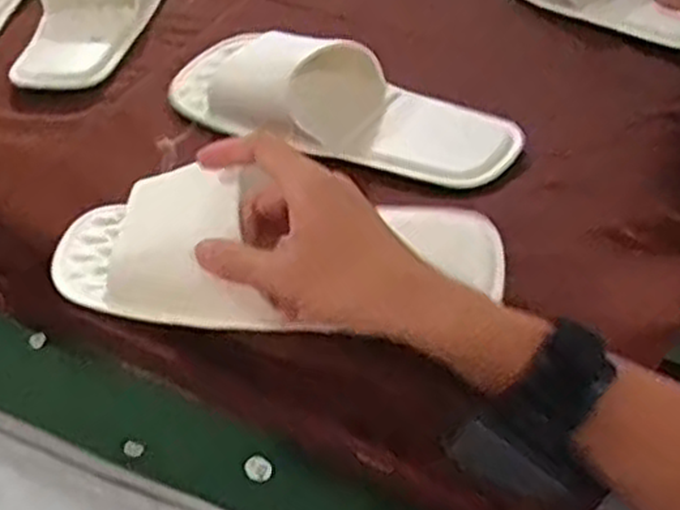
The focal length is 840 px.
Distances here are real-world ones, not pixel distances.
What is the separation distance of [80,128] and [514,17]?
39.6 centimetres

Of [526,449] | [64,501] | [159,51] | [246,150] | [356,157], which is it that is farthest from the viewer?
[159,51]

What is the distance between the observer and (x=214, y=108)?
0.639 meters

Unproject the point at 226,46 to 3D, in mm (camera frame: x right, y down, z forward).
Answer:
(-93, -171, 695)

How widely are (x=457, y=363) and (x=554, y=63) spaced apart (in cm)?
42.6

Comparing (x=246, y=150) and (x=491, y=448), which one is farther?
(x=246, y=150)

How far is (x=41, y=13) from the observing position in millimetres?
765

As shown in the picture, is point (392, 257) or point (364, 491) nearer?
point (392, 257)

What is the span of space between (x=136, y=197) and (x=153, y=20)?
0.323 metres

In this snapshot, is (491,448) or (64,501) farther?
(64,501)

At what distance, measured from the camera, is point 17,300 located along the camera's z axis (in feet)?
2.020

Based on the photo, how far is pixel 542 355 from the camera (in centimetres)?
40.3

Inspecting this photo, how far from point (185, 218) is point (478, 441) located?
0.680 ft

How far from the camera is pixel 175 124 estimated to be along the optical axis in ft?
2.115

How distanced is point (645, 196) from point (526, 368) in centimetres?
24.4

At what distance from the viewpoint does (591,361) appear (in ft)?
1.324

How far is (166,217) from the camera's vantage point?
496 mm

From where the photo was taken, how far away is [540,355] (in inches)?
15.88

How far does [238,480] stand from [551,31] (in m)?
0.474

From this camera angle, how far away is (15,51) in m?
0.733

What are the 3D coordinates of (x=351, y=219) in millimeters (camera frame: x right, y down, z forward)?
(6, -18, 430)

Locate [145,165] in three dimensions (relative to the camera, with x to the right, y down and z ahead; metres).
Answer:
(-0.143, -0.066, 0.614)

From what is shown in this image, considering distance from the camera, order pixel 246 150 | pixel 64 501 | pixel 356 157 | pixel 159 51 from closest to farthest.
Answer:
pixel 246 150
pixel 64 501
pixel 356 157
pixel 159 51
